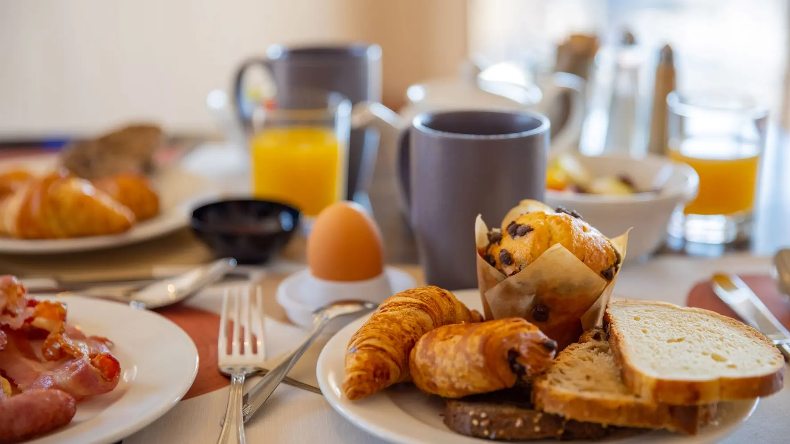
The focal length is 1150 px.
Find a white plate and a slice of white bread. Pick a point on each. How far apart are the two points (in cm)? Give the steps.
White plate: at (427, 409), depth ≈ 57.5 cm
Slice of white bread: at (607, 391), depth ≈ 54.4 cm
Gap across the image ≈ 8.5 cm
Depth gap = 57.5 - 54.4 = 3.1 cm
Total distance = sqrt(gap across the image^2 + depth gap^2) = sqrt(8.5^2 + 3.1^2) = 9.0 cm
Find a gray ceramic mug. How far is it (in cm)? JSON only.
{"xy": [468, 181], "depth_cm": 71.4}
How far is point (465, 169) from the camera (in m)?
0.712
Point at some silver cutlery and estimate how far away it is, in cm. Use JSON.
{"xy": [109, 283], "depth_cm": 78.2}
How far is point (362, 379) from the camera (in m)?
0.559
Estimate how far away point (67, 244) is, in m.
0.828
